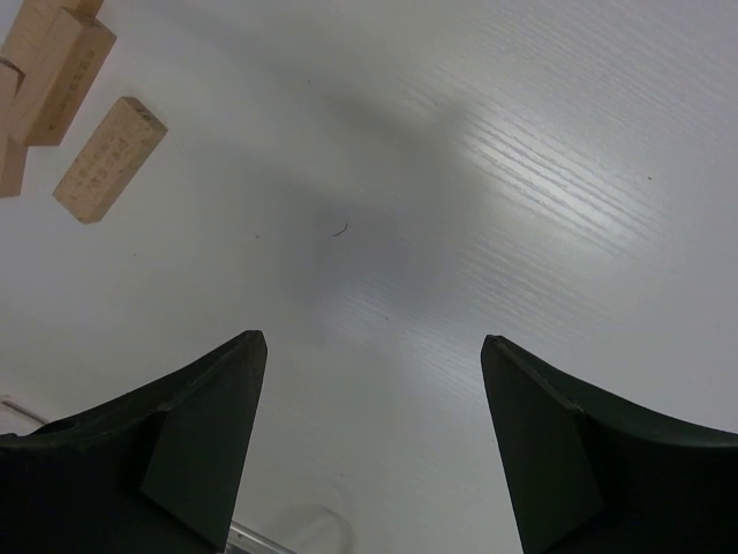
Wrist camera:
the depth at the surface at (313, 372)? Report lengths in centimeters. Roughly 28.5 cm from the viewpoint.
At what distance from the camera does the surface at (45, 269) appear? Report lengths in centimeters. Roughly 28.8 cm from the viewpoint.
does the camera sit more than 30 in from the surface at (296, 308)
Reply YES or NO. NO
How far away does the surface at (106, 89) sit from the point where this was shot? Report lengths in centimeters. It's about 24.8 cm away.
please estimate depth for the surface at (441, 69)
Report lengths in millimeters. 224 mm.
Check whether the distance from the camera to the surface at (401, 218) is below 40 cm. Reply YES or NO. YES
